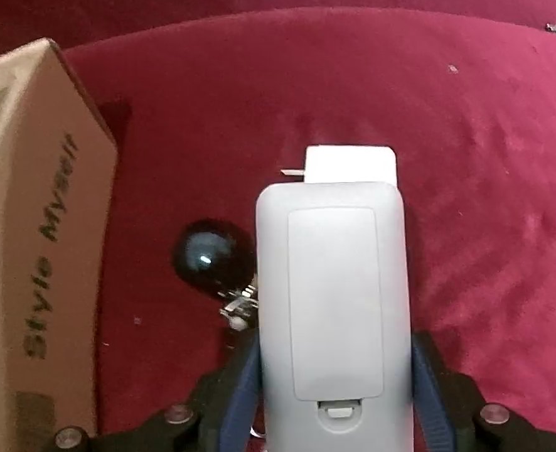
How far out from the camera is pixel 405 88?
26.8 centimetres

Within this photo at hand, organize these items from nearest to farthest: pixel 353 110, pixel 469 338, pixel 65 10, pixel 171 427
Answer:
pixel 171 427 < pixel 469 338 < pixel 353 110 < pixel 65 10

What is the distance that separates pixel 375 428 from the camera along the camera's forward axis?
9.6cm

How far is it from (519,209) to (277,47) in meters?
0.232

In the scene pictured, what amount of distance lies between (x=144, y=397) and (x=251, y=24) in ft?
1.051

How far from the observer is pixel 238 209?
0.794 feet

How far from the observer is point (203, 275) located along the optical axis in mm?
192

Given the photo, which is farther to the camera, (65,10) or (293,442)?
(65,10)

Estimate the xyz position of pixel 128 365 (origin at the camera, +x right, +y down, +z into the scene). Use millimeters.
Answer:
(-93, 82, 212)

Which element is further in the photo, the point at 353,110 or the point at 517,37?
the point at 517,37

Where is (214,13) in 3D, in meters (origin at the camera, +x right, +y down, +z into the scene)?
(-0.073, -0.218, 0.355)

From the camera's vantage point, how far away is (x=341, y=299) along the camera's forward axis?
0.104m

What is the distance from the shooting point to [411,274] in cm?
21.2

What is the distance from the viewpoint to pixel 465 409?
72mm

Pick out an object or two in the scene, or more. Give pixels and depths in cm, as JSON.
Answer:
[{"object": "red velvet chair", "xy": [502, 193], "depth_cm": 22.2}, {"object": "dark ball", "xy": [210, 259], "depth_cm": 19.0}, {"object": "small white block", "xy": [351, 163], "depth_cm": 21.3}, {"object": "grey remote", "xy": [336, 339], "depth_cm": 10.2}]

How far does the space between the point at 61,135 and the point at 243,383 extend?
182 millimetres

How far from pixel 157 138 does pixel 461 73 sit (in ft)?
0.799

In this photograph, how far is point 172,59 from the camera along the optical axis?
320 millimetres
